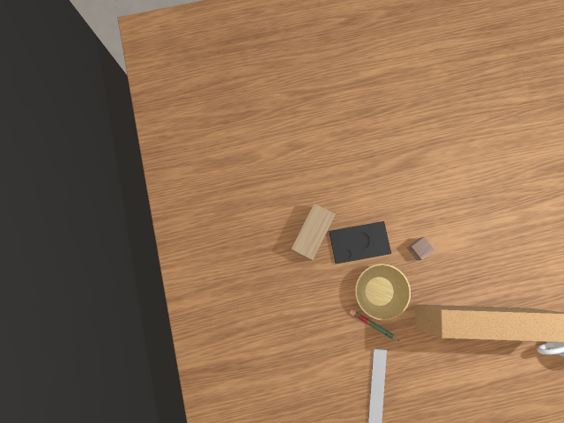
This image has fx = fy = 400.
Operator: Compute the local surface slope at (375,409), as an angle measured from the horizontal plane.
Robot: 0 degrees
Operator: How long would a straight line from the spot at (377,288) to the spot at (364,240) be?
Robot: 106mm
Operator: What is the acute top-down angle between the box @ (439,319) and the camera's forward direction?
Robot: 88 degrees
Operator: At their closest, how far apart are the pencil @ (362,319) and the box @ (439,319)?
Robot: 44mm
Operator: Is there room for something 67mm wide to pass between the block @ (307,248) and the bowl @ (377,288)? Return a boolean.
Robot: true
